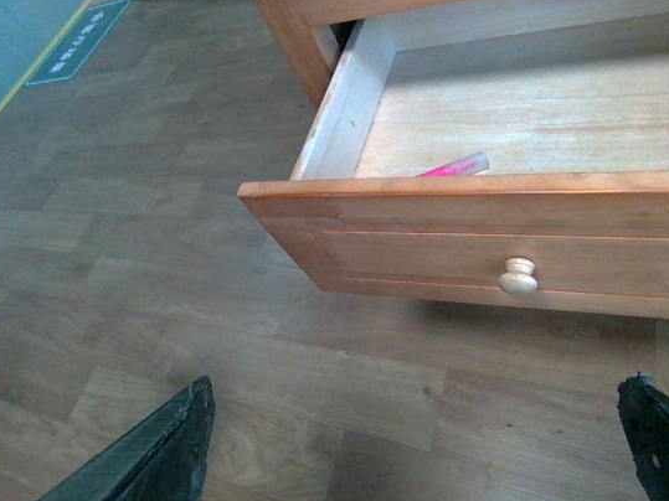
If you stood opposite the camera facing the lens, which side is the round wooden knob on, right or left?
[A] right [B] left
-> B
Would a sideways shift to the camera's left take the gripper toward or away from the round wooden knob?
[A] toward [B] away from
-> B
